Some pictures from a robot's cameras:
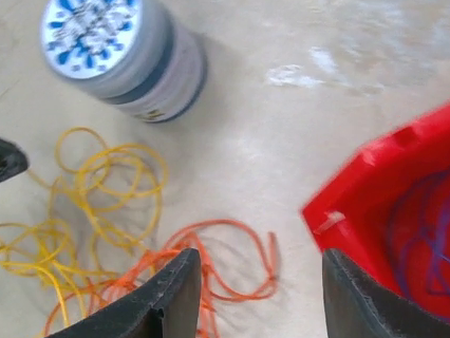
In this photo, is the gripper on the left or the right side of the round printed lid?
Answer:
right
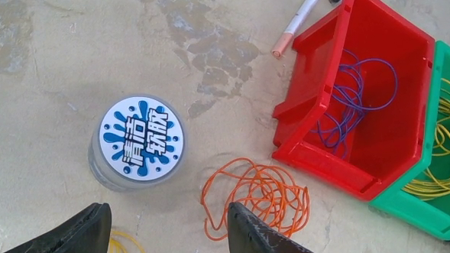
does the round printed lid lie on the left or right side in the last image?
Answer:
left
